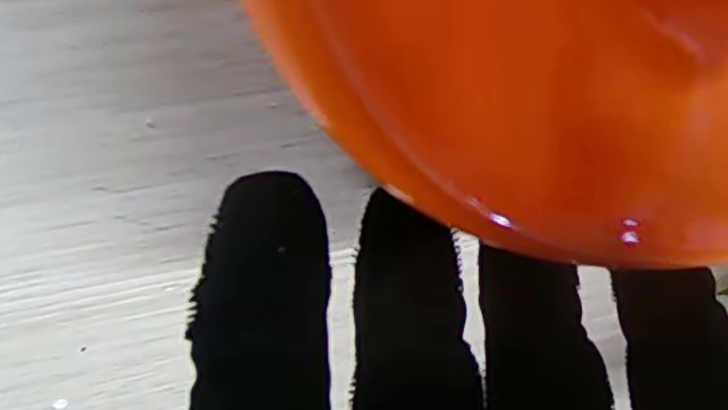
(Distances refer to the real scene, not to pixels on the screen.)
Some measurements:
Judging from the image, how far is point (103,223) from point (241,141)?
Approx. 1.3 inches.
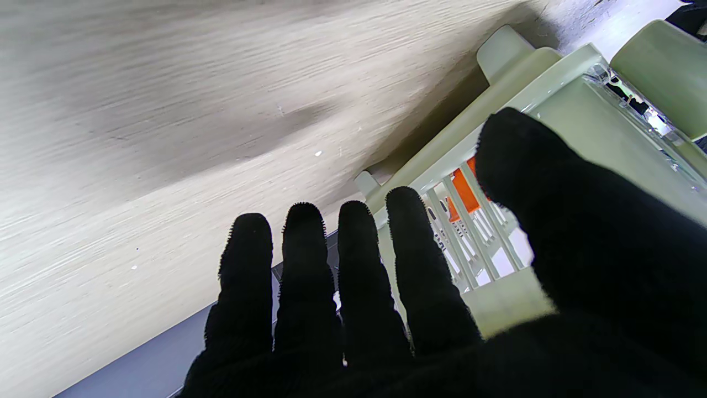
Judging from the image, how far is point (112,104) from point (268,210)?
Approx. 7.3 inches.
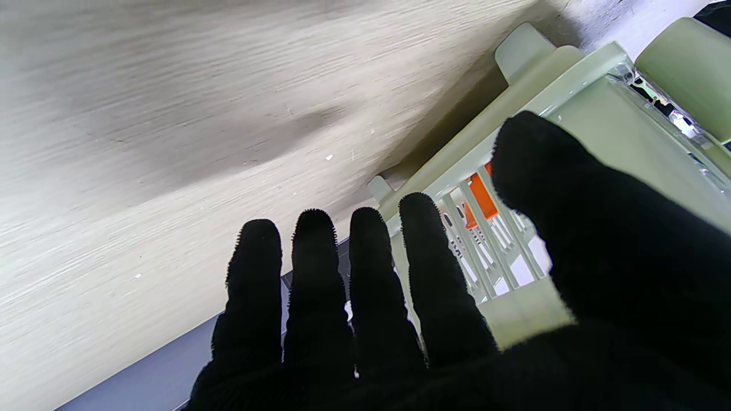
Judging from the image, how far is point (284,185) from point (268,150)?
Approx. 2.2 inches.
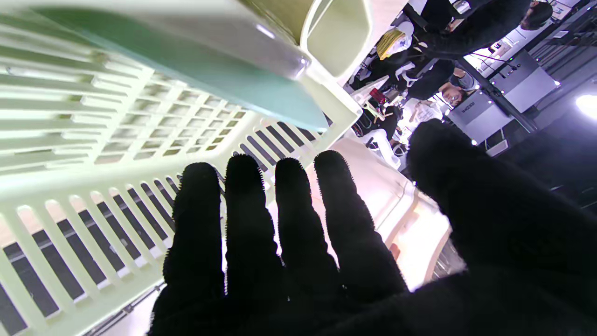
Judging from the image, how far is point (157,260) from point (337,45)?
Approx. 13.0 inches.
